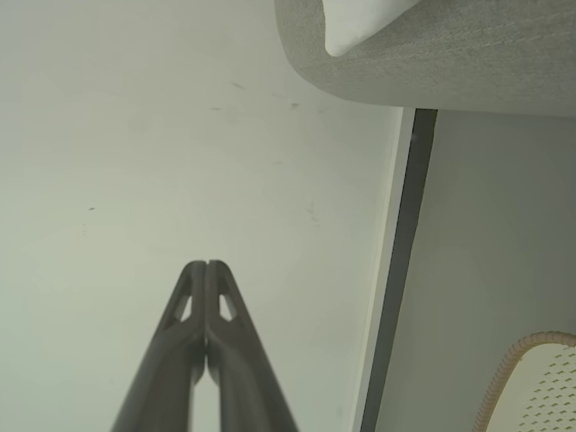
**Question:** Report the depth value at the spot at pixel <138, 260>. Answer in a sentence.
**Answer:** That's 64.3 cm.

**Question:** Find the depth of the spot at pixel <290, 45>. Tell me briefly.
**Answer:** Estimated at 42.1 cm.

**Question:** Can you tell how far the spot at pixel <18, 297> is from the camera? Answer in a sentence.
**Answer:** The camera is 59.1 cm from the spot at pixel <18, 297>.

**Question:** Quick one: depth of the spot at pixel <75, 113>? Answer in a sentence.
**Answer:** I'd estimate 54.2 cm.

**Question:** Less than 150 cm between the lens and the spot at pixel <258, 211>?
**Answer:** Yes.

